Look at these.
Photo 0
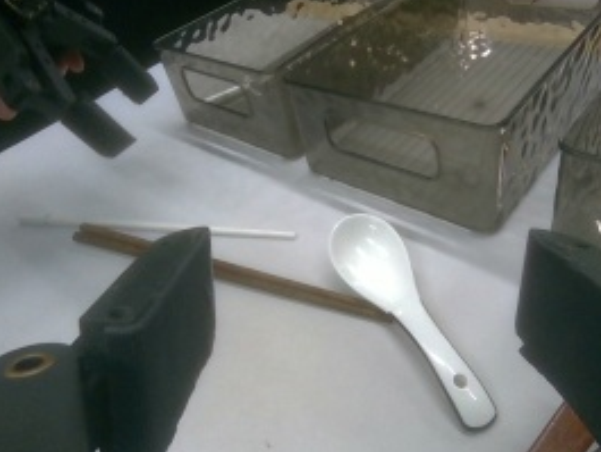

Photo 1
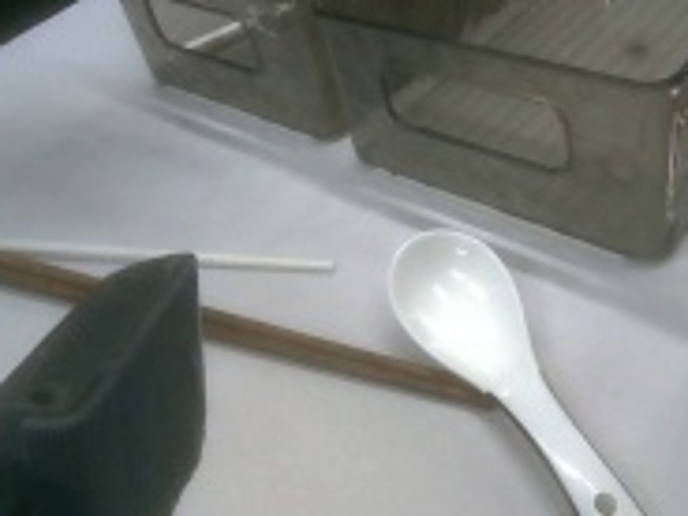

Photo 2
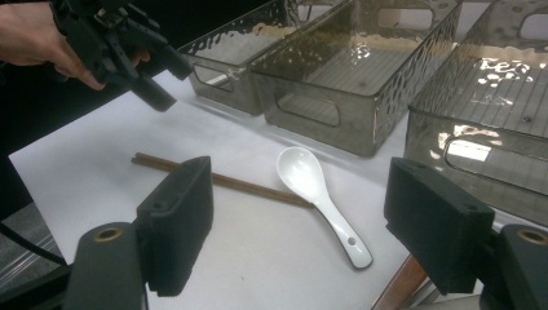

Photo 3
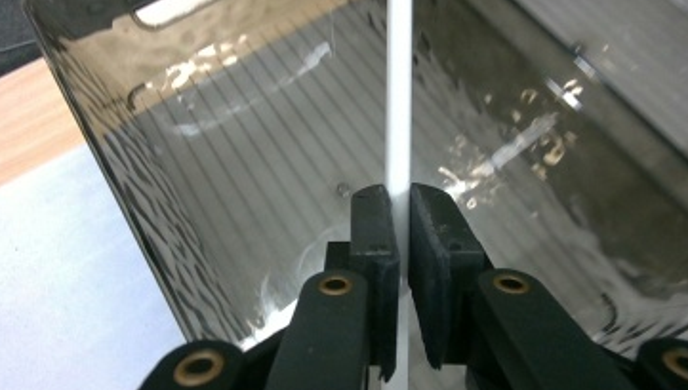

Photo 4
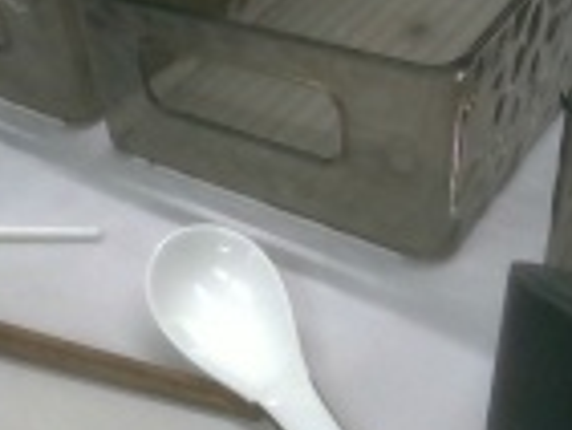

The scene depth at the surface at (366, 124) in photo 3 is 9 inches.
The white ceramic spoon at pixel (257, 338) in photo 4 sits 11 inches from the camera.
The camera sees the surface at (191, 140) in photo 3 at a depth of 9 inches.
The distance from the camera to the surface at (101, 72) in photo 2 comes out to 10 inches.
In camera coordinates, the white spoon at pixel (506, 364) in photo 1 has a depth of 10 inches.
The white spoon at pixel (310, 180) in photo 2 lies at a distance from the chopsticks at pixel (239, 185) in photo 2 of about 3 inches.
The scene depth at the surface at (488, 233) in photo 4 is 12 inches.
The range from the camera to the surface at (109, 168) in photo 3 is 6 inches.
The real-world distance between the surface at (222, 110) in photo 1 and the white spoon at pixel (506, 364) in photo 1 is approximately 9 inches.
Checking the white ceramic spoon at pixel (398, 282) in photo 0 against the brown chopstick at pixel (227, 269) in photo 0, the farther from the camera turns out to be the brown chopstick.
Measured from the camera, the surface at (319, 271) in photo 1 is 13 inches away.
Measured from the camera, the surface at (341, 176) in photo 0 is 14 inches away.
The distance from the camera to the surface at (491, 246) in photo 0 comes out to 11 inches.
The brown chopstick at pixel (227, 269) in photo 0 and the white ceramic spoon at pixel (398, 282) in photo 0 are 4 inches apart.
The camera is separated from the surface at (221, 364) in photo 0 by 10 inches.
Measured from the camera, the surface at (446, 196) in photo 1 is 13 inches away.
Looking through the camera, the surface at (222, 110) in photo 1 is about 17 inches away.
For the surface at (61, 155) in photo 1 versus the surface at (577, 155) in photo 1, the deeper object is the surface at (61, 155) in photo 1.
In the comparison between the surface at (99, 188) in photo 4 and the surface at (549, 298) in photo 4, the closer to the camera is the surface at (549, 298) in photo 4.
